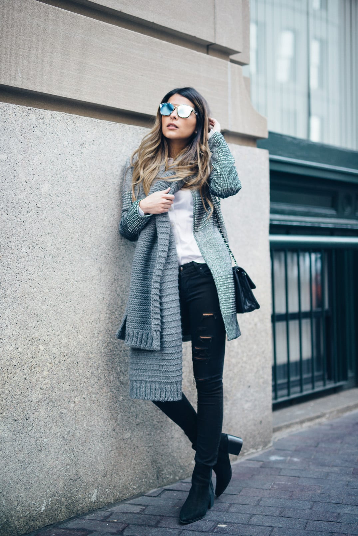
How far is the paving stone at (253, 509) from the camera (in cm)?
259.0
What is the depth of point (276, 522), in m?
2.44
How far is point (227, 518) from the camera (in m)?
2.52
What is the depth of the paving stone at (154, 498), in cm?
276.4
